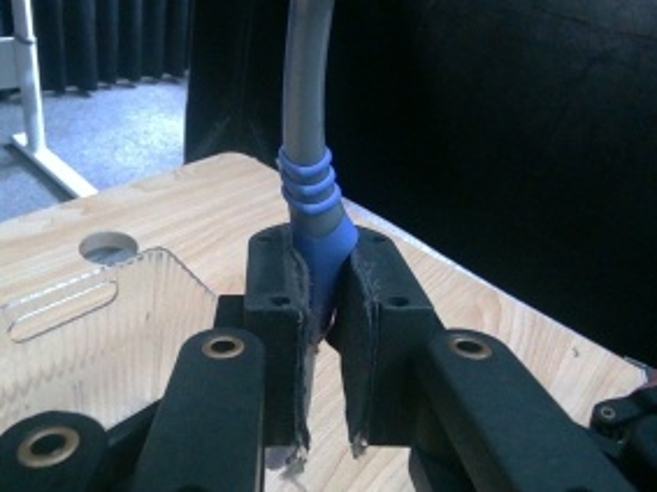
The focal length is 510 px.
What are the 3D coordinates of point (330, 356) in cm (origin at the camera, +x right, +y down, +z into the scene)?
(0.1, 8.3, 38.3)

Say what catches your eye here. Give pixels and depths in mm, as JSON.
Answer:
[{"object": "box", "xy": [84, 346], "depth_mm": 242}, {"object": "grey utensil", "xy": [309, 114], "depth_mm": 87}]

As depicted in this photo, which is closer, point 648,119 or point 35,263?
point 35,263

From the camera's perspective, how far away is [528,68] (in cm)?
117.5

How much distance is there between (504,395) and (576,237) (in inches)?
49.51

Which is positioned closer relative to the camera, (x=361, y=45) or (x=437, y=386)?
(x=437, y=386)

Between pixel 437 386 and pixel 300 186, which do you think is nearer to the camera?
pixel 437 386

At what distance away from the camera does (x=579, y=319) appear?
1.25 metres

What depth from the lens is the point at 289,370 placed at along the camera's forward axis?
81 millimetres

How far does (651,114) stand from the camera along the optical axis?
1076 mm

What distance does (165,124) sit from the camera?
83.79 inches

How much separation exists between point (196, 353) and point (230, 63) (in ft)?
4.83

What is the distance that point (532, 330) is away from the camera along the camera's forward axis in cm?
47.7

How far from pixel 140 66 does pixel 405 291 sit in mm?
2584

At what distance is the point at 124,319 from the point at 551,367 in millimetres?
349

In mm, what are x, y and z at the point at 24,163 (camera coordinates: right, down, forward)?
(-1049, -286, 1628)

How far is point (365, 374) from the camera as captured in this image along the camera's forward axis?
8.3 centimetres

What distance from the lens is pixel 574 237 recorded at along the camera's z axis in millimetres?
1208
